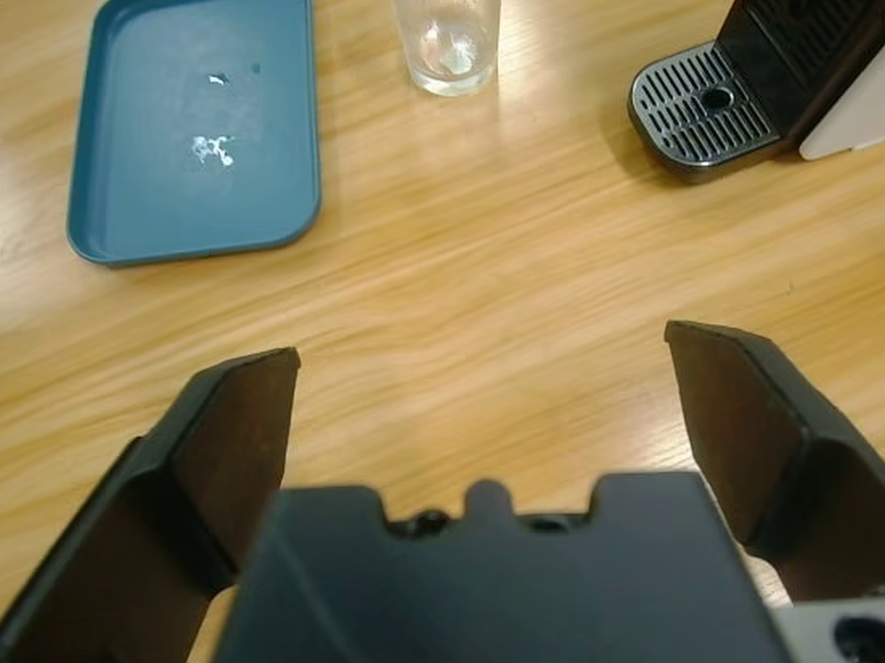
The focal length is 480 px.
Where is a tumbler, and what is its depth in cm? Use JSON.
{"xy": [445, 34], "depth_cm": 29.0}
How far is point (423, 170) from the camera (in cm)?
32.6
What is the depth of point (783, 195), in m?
0.313
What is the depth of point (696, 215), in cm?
31.2
